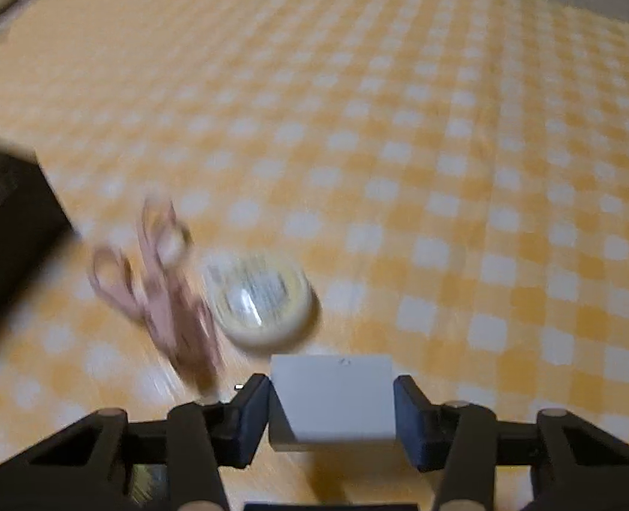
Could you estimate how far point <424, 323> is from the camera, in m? 0.223
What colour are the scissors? Pink
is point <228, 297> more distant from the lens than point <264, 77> Nope.
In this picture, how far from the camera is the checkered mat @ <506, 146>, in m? 0.295
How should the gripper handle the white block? Keep a steady, gentle grip on its two sides so it doesn't slip or get crushed.
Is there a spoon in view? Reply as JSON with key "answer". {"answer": "no"}
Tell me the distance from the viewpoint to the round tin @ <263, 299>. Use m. 0.225
